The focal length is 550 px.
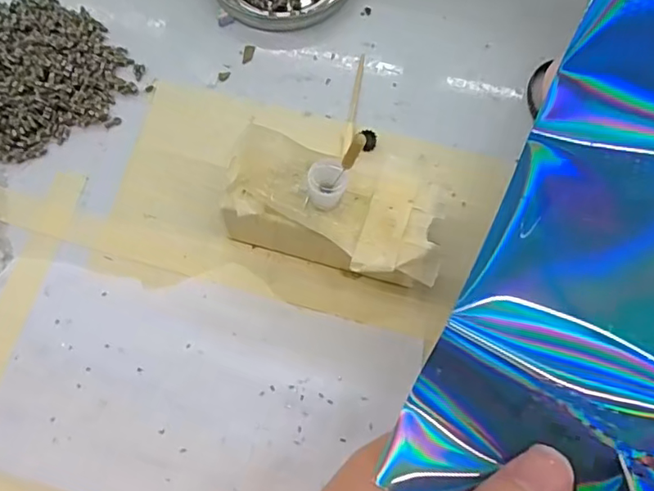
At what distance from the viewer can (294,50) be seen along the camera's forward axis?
0.887 feet

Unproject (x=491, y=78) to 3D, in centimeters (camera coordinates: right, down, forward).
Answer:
(7.9, -8.1, 26.8)

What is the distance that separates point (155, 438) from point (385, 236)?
0.11 meters

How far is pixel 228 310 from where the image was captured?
0.727 feet

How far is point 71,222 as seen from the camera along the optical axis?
0.23 m

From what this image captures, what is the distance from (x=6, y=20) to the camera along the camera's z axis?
264mm

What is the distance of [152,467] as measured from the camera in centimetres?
19.9

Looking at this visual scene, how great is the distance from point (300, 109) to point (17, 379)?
0.545 feet

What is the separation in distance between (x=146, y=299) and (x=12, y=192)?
83 mm

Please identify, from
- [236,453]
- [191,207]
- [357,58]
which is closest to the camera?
[236,453]

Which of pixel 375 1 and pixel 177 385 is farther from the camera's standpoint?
pixel 375 1

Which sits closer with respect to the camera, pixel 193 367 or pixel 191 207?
pixel 193 367

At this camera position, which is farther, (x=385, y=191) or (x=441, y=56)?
(x=441, y=56)

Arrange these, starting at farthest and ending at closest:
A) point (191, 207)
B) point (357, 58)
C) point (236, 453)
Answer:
point (357, 58) → point (191, 207) → point (236, 453)

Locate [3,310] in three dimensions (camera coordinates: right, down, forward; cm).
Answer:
(-13.2, 2.7, 21.7)

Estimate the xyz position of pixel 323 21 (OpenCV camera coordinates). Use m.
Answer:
(-0.002, -0.115, 0.277)

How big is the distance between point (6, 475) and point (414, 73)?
242 millimetres

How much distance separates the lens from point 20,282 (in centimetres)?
22.2

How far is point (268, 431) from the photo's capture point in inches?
8.07

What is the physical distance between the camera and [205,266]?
22.8 cm

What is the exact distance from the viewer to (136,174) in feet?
0.80

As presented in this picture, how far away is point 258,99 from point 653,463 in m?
0.20

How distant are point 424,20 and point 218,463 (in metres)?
0.23
